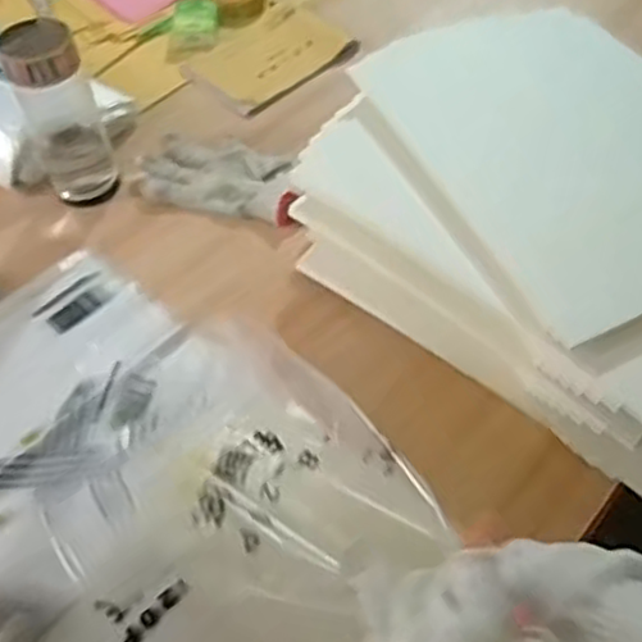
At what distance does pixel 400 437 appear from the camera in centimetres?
71.6

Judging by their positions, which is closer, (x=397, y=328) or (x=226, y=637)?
(x=226, y=637)

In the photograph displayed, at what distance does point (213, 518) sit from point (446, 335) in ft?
0.84

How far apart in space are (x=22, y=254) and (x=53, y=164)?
0.306 feet

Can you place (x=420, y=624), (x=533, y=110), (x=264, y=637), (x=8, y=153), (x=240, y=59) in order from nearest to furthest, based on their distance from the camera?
(x=420, y=624) → (x=264, y=637) → (x=533, y=110) → (x=8, y=153) → (x=240, y=59)

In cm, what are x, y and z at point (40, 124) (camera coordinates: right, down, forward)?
(-26.3, -18.9, 79.6)

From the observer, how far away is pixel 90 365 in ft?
2.48

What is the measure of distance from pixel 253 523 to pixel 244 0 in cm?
76.7

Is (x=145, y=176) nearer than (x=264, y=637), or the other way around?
(x=264, y=637)

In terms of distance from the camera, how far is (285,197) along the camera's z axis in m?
0.83

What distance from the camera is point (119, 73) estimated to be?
3.257 feet

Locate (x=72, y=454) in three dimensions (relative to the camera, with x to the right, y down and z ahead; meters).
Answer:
(-0.194, 0.101, 0.711)

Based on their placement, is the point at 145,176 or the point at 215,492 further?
the point at 145,176

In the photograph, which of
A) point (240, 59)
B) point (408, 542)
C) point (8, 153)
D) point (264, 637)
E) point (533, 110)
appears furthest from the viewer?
point (240, 59)

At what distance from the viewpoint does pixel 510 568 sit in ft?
1.55

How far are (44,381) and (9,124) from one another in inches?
11.77

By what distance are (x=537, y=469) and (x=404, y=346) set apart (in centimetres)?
14.9

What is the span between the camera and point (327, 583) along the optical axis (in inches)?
18.81

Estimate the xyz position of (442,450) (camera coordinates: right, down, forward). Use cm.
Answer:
(10.5, 10.6, 70.5)

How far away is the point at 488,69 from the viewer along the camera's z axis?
2.391 feet

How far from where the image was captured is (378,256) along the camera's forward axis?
689 millimetres

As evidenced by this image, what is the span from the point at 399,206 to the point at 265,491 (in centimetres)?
26.8

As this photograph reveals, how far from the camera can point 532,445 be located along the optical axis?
0.67 metres
